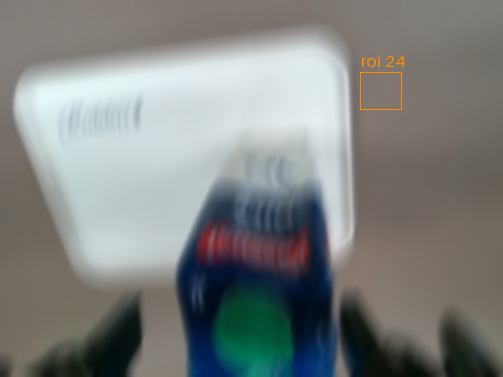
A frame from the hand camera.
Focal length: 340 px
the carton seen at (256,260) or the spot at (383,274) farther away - The spot at (383,274)
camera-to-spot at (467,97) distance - 28.7 cm
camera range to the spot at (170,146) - 32.8 cm
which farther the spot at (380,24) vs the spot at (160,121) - The spot at (160,121)
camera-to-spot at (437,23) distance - 26.7 cm
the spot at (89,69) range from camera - 30.3 cm
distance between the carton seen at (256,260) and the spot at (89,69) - 25.1 cm
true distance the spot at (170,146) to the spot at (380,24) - 21.5 cm
